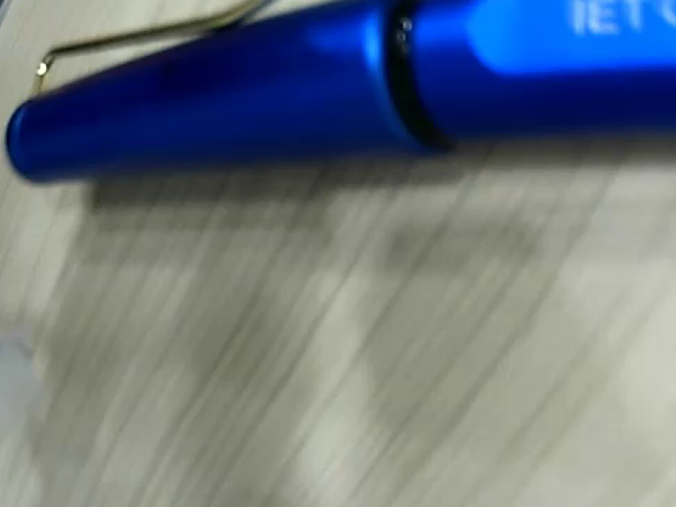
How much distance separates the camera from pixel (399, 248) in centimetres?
6.8
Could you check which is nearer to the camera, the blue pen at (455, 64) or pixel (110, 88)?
blue pen at (455, 64)
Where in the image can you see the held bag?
not in view
